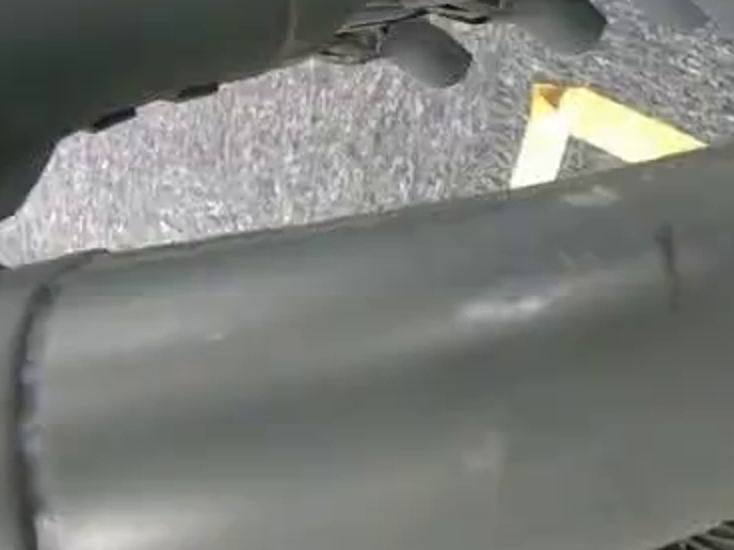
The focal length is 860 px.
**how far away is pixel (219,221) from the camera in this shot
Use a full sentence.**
Along the camera's viewing axis, pixel (219,221) is 107 cm out.

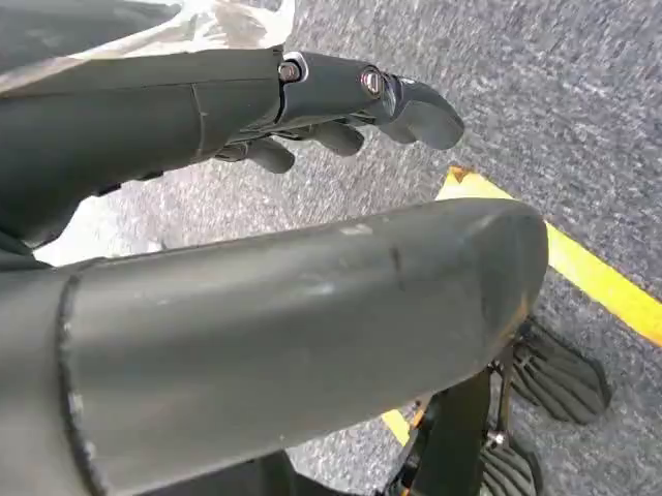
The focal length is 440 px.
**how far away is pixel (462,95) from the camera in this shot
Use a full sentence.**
Along the camera's viewing axis, pixel (462,95) is 64 cm out.

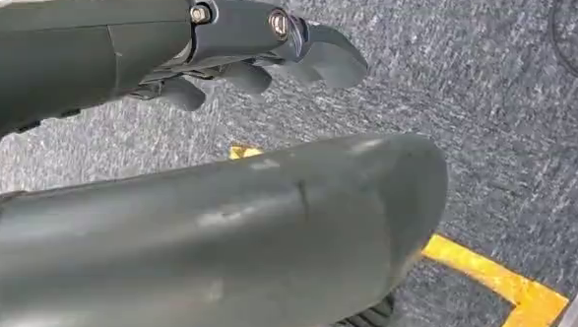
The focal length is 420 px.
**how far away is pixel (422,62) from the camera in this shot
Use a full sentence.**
Along the camera's viewing axis, pixel (422,62) is 60 cm out.

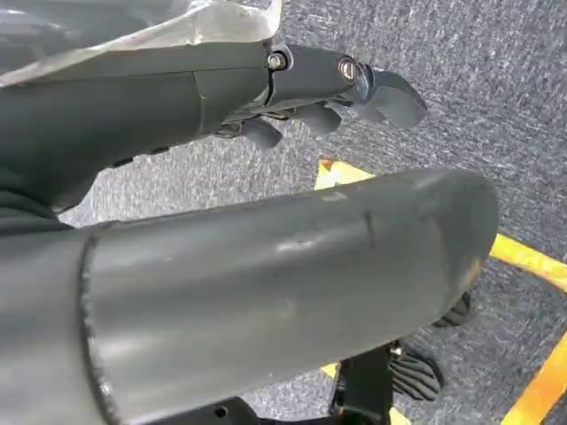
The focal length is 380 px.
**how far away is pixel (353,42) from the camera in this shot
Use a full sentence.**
Along the camera's viewing axis, pixel (353,42) is 65 cm out.

